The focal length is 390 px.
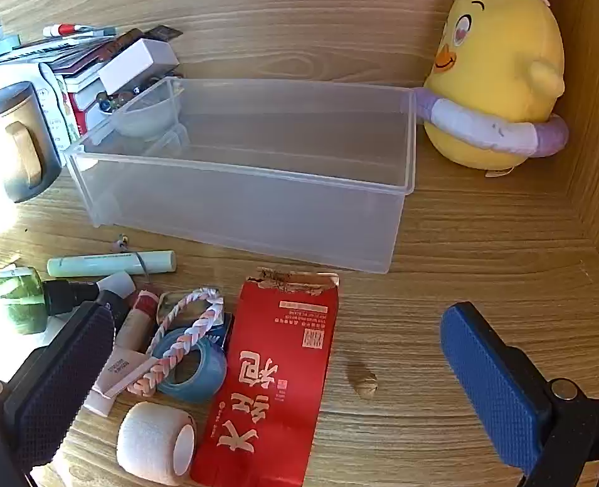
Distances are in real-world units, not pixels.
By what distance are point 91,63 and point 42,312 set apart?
1.070 ft

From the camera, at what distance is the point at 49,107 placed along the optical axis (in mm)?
355

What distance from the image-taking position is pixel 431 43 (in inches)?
14.92

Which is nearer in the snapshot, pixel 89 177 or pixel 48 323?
pixel 48 323

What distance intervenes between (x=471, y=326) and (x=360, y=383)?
12.1 cm

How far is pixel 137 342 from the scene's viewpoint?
208mm

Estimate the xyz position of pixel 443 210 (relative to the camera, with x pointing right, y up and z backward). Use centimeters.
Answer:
(12.1, 2.5, -30.8)

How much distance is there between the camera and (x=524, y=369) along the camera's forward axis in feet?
0.25

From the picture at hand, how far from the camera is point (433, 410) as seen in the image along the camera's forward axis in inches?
7.31

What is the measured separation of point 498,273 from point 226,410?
20.1 cm

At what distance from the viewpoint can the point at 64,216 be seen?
12.85 inches

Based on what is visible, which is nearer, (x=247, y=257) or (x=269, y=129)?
(x=247, y=257)

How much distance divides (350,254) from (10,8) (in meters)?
0.60

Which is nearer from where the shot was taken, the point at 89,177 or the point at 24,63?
the point at 89,177

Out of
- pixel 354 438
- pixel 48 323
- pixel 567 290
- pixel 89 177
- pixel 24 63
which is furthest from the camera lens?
pixel 24 63

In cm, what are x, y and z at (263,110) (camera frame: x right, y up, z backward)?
(-3.6, 13.2, -36.8)

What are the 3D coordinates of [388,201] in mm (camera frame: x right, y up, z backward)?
(51, 23, -216)

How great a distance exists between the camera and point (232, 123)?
0.39m

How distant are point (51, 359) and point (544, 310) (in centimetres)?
26.9

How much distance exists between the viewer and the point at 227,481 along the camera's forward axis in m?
0.16

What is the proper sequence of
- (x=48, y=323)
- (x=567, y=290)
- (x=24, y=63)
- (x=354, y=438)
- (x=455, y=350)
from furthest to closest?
(x=24, y=63)
(x=567, y=290)
(x=48, y=323)
(x=354, y=438)
(x=455, y=350)

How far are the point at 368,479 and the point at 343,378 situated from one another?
60 millimetres

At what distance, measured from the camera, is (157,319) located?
218 mm
